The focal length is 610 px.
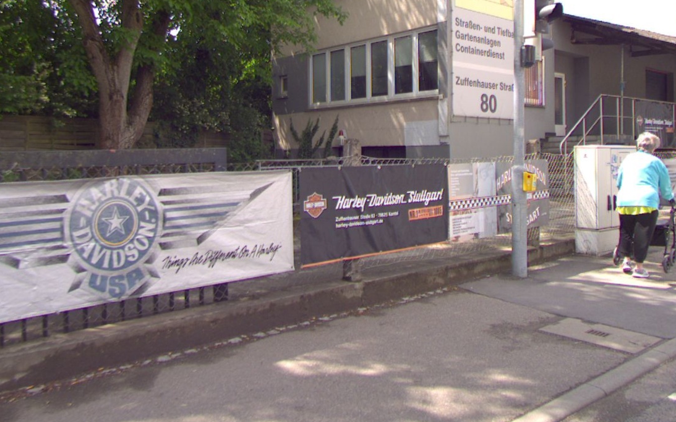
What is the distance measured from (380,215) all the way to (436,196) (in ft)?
2.56

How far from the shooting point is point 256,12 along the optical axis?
15.0 metres

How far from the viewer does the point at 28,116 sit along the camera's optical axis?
12609 mm

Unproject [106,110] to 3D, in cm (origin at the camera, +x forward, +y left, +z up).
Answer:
(1303, 507, 211)

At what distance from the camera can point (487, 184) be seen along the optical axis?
6.88 m

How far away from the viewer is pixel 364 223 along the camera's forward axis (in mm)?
5611

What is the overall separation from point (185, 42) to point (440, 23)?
22.2 ft

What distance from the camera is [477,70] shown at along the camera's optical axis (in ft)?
50.7

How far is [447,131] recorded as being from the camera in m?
15.0

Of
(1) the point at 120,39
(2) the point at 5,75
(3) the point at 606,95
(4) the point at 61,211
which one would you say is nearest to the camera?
(4) the point at 61,211

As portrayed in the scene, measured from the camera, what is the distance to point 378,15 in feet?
53.9

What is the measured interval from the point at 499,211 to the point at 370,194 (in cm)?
207

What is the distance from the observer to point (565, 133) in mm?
17530

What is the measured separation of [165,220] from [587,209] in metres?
5.89

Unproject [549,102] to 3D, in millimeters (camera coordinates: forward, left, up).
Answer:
(17780, -6063, 3003)

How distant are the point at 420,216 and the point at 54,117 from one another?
984 centimetres

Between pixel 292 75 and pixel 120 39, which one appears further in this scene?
pixel 292 75

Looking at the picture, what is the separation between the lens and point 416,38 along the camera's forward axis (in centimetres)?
1559

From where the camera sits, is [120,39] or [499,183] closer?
[499,183]

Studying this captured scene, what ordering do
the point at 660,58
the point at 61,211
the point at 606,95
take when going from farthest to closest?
1. the point at 660,58
2. the point at 606,95
3. the point at 61,211

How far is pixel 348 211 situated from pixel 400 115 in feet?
36.0

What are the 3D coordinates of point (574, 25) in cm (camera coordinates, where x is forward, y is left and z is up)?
(1862, -718, 544)

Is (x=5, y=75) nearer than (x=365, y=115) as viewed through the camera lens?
Yes
